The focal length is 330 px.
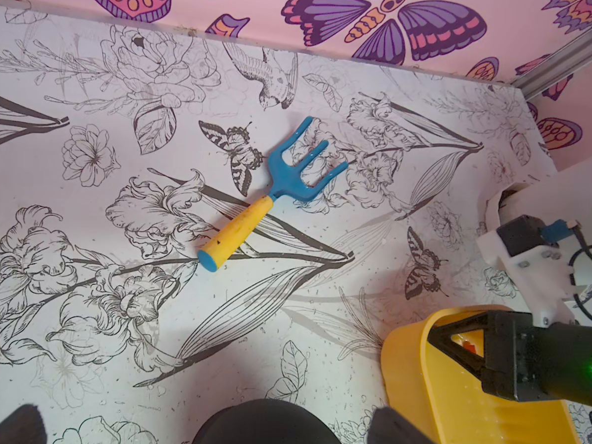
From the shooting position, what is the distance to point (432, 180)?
0.541 m

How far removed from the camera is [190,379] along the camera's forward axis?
27.7 cm

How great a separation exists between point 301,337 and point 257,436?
14.5cm

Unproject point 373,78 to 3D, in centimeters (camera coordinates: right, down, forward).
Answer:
(10.7, -20.2, 56.1)

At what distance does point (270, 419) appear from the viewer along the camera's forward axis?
0.220m

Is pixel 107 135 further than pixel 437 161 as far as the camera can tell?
No

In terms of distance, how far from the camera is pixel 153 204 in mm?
312

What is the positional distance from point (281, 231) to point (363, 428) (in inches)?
7.91

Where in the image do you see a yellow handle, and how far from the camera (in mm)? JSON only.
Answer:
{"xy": [263, 201], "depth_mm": 360}

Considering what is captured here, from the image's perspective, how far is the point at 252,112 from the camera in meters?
0.419

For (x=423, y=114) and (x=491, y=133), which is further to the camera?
(x=491, y=133)

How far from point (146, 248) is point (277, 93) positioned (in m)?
0.266

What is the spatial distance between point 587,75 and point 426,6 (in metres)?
0.369

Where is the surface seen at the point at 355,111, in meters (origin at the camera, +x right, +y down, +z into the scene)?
(0.076, -0.146, 0.515)

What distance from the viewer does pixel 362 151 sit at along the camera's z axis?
19.38 inches

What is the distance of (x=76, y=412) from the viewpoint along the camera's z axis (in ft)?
0.729

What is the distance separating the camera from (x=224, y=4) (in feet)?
1.405

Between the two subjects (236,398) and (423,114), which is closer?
(236,398)
